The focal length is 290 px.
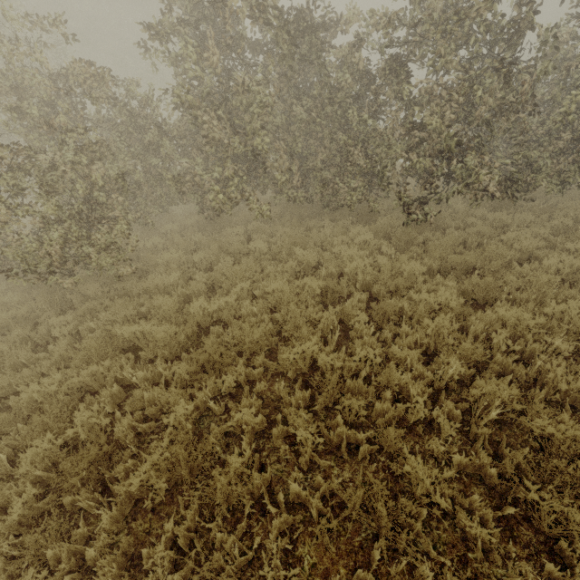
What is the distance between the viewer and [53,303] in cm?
671

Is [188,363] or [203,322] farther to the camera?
[203,322]

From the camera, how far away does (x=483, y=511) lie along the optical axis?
3.01m

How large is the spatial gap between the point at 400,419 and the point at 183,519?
3056 mm

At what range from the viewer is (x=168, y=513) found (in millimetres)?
3471

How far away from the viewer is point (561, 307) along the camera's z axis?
4938 mm

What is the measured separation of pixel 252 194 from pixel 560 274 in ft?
24.9

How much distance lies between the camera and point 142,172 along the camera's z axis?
30.1ft

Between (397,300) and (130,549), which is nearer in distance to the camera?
(130,549)

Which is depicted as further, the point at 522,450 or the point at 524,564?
the point at 522,450

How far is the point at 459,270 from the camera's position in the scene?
6695 mm

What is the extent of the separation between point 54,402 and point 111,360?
3.29ft

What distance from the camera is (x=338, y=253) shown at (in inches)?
310

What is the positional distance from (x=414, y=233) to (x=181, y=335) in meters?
6.28

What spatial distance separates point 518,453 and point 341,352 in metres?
2.57

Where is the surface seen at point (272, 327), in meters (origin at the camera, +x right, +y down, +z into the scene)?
(-0.32, 0.69, 5.29)

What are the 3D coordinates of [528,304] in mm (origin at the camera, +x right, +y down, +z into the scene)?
(4349, 272, 5281)

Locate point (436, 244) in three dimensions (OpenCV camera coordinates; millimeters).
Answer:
(3890, -1216, 7707)

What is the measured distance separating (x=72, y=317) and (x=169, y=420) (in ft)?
13.8

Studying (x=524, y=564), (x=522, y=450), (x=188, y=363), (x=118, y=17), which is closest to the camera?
(x=524, y=564)

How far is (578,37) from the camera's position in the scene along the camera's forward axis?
7238mm

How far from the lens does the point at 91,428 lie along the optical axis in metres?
4.22

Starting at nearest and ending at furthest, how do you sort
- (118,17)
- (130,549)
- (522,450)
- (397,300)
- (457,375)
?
(130,549)
(522,450)
(457,375)
(397,300)
(118,17)
